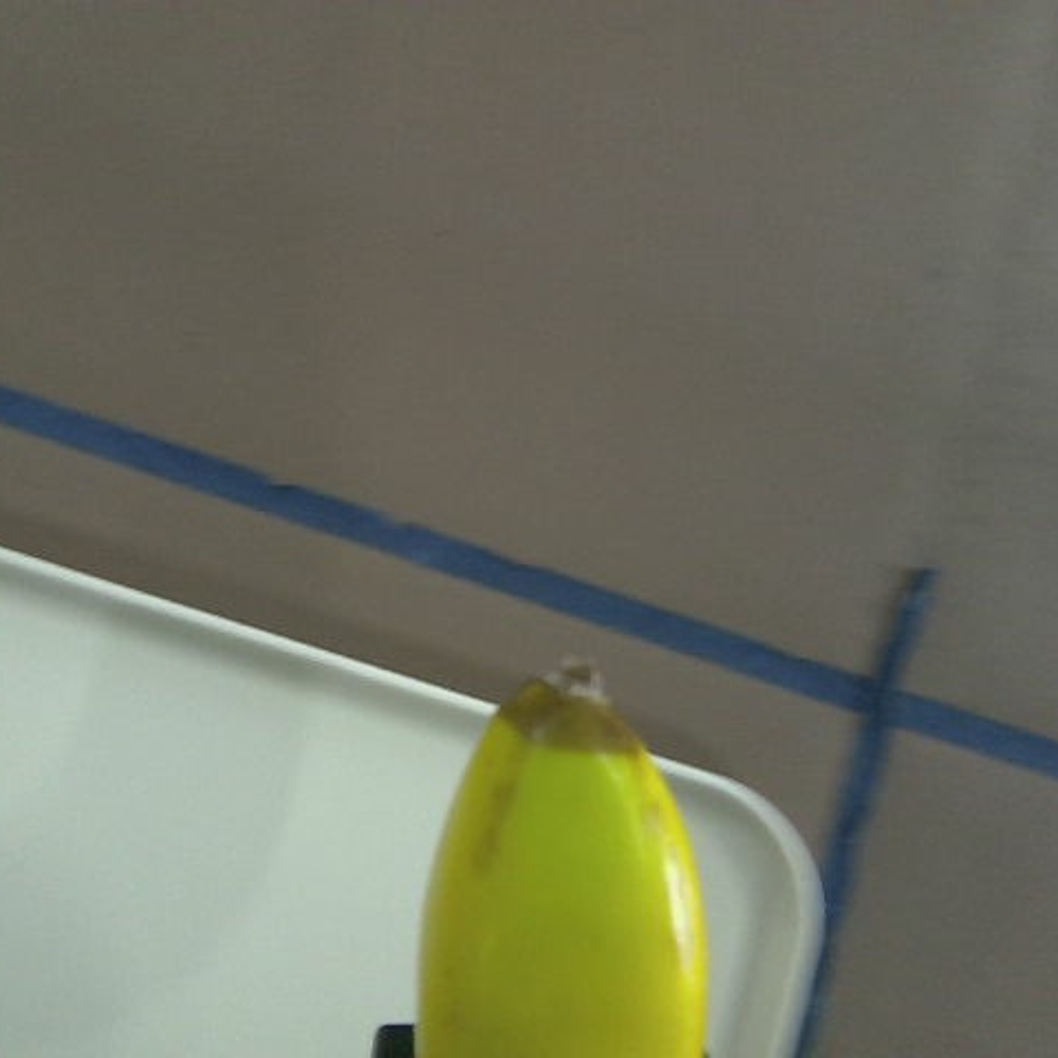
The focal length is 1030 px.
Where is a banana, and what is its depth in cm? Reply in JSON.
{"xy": [565, 920], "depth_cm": 12.3}
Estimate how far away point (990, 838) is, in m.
0.243
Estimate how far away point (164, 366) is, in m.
0.247
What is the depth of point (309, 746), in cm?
24.3
